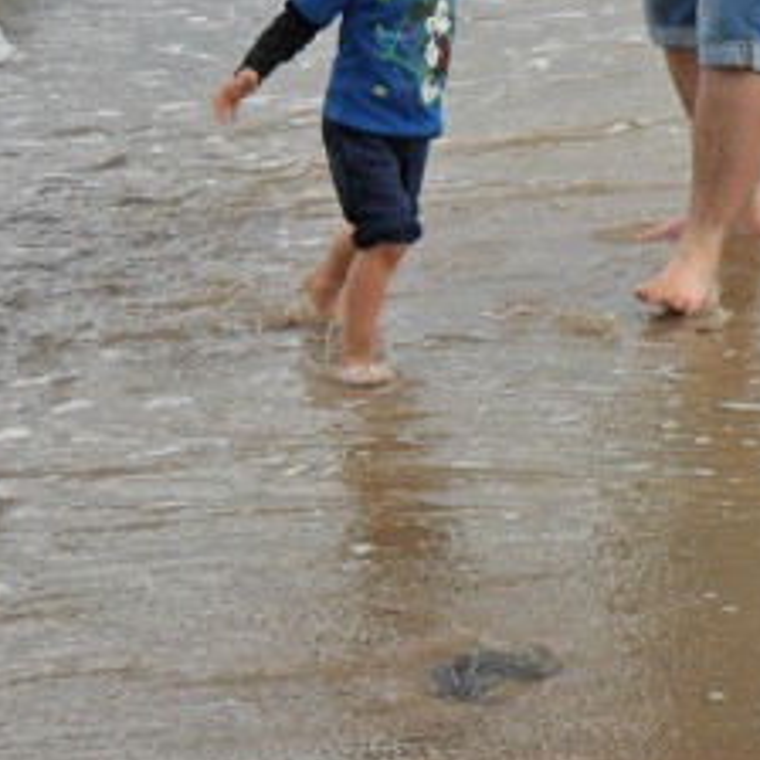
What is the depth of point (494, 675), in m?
3.518
